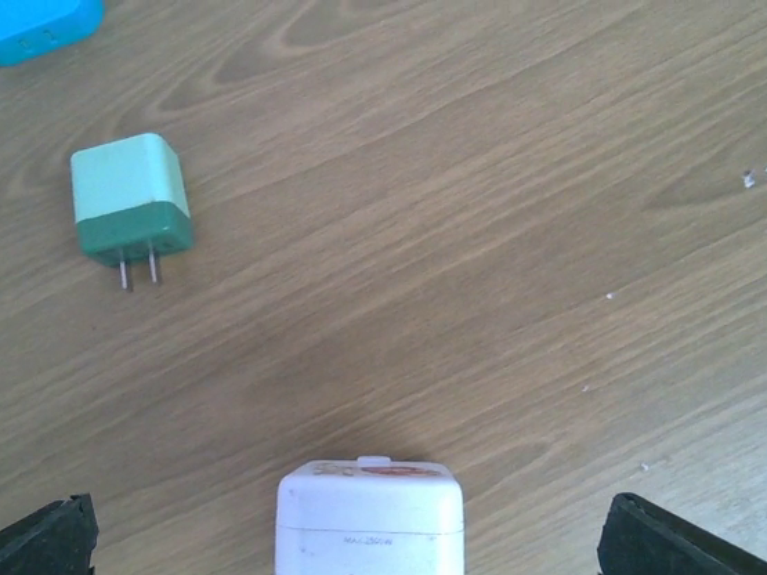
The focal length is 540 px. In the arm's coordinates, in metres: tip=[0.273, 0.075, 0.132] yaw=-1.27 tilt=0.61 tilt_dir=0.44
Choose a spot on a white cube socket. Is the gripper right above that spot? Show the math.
White cube socket: pixel (371, 566)
Spot straight below the gripper: (366, 489)
Gap right in the image ~ 0.001 m
Gap up in the image ~ -0.022 m
Image right, in the arm's axes = (cos(yaw), sin(yaw)) = (cos(-1.27), sin(-1.27)) = (0.296, -0.955)
Image up, in the arm's axes = (-sin(yaw), cos(yaw)) = (0.955, 0.296)
Move = gap right * image right + gap up * image up = 0.001 * (0.296, -0.955) + (-0.022) * (0.955, 0.296) = (-0.021, -0.007) m
Target = tip + move = (0.273, 0.075) + (-0.021, -0.007) = (0.252, 0.068) m
Length of the move = sqrt((-0.021)**2 + (-0.007)**2) = 0.022 m
Lined up (within 0.02 m)? 0.022 >= 0.02, so no
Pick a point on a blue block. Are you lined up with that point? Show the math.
Blue block: pixel (25, 26)
Spot straight below the gripper: (366, 489)
Gap right in the image ~ -0.152 m
Gap up in the image ~ 0.196 m
Image right, in the arm's axes = (cos(yaw), sin(yaw)) = (cos(-1.27), sin(-1.27)) = (0.296, -0.955)
Image up, in the arm's axes = (-sin(yaw), cos(yaw)) = (0.955, 0.296)
Move = gap right * image right + gap up * image up = -0.152 * (0.296, -0.955) + 0.196 * (0.955, 0.296) = (0.142, 0.203) m
Target = tip + move = (0.273, 0.075) + (0.142, 0.203) = (0.415, 0.278) m
Length of the move = sqrt(0.142**2 + 0.203**2) = 0.248 m
Lined up (within 0.02 m)? 0.248 >= 0.02, so no
